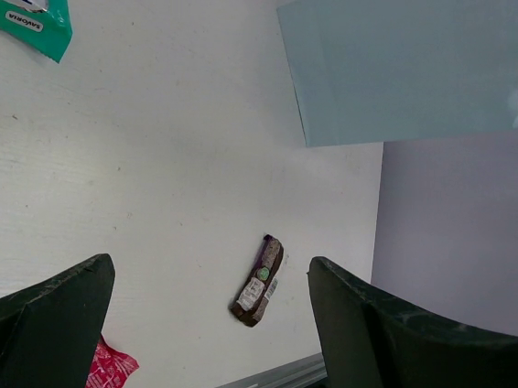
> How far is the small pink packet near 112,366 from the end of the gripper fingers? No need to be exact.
I'd put it at 218 mm.
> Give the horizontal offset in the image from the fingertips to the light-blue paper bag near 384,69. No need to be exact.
About 207 mm to the right, I think.
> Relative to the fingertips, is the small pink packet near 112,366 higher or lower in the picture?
The small pink packet near 112,366 is lower in the picture.
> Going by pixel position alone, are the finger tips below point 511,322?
No.
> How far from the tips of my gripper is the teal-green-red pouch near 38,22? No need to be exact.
The fingertips are 228 mm from the teal-green-red pouch near 38,22.
